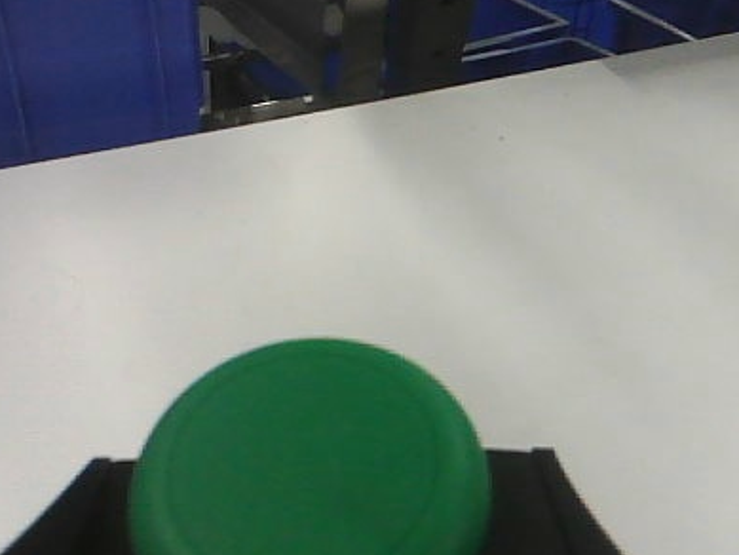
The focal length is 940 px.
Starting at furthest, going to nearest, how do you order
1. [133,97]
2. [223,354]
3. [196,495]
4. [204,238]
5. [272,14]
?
[272,14], [133,97], [204,238], [223,354], [196,495]

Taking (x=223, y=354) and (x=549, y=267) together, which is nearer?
(x=223, y=354)

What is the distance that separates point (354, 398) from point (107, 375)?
40.1 cm

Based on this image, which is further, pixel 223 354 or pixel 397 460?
pixel 223 354

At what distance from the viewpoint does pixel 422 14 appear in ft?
2.54

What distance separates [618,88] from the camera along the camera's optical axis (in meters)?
0.72

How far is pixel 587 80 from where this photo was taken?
72.5 cm

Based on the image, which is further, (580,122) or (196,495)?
(580,122)

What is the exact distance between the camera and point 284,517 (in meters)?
0.09

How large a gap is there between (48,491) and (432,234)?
275mm

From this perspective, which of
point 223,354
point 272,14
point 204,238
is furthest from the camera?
point 272,14

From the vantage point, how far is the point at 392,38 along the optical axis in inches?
30.95

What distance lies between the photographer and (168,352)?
0.50m

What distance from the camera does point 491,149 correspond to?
0.66 m

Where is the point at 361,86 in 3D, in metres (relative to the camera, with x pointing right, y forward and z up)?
(-0.006, 0.765, 0.155)

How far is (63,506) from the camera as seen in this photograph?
10.2 centimetres

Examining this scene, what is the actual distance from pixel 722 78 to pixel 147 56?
1.431ft

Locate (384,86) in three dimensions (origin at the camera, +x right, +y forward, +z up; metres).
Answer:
(0.013, 0.804, 0.163)

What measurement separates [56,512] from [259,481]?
23mm

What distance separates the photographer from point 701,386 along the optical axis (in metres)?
0.51

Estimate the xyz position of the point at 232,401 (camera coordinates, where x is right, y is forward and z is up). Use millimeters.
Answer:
(-15, 104, -14)

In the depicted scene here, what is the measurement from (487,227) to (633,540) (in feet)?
0.73

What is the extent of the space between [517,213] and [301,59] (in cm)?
31.3
